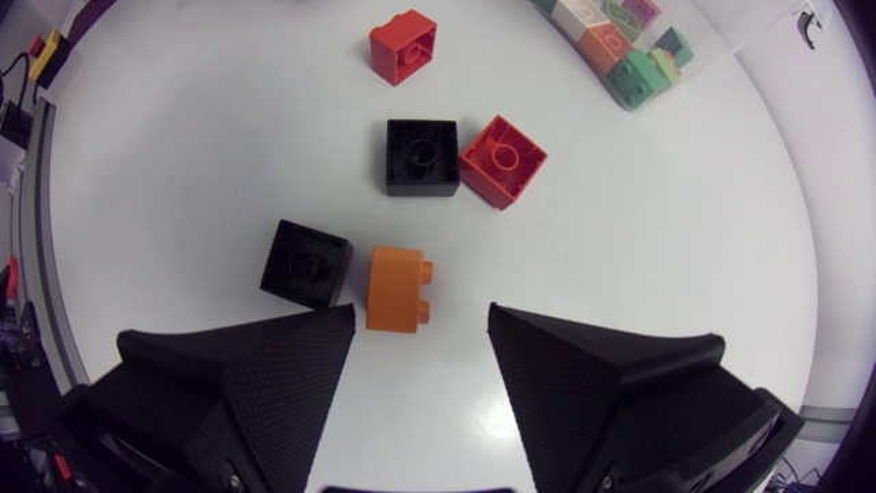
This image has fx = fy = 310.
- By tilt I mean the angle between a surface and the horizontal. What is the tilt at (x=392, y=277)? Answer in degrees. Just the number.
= 1
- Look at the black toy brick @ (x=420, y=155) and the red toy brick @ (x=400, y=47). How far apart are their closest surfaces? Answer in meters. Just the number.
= 0.033
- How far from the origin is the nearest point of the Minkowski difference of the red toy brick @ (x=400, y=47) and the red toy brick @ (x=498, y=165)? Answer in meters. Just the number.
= 0.052
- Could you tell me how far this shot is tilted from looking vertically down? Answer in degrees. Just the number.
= 11
